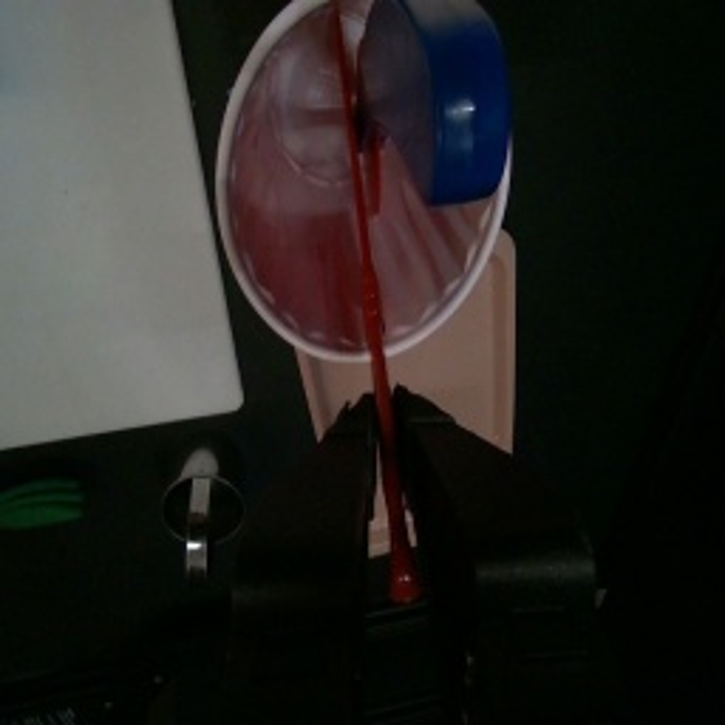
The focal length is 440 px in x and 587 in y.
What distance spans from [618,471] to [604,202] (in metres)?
0.236

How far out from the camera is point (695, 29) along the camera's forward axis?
0.839ft

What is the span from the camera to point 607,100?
10.47 inches

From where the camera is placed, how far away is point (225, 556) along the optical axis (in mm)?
388

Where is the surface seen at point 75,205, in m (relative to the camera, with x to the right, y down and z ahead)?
(-0.156, -0.064, 0.235)

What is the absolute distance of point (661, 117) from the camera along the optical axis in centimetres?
27.7

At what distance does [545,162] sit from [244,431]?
0.248 metres

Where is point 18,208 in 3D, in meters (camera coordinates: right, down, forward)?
(-0.183, -0.061, 0.231)

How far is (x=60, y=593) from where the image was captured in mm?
374

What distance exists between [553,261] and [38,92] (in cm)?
31.0

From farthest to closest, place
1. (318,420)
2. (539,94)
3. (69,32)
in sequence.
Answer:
(318,420) → (539,94) → (69,32)

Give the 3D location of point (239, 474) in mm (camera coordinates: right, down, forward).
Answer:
(-99, 65, 346)

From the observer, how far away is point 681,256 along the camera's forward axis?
332mm

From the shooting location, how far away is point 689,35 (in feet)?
0.842

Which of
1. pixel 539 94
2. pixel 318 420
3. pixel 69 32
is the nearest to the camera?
pixel 69 32

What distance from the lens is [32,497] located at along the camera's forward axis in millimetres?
309

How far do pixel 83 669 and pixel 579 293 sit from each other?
20.33 inches

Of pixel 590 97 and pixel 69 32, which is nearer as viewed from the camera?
pixel 69 32

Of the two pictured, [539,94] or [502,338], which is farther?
[502,338]

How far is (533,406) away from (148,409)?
0.302 metres

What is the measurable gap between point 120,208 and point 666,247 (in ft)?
1.207

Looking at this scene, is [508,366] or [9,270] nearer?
[9,270]

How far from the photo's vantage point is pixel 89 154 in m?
0.226
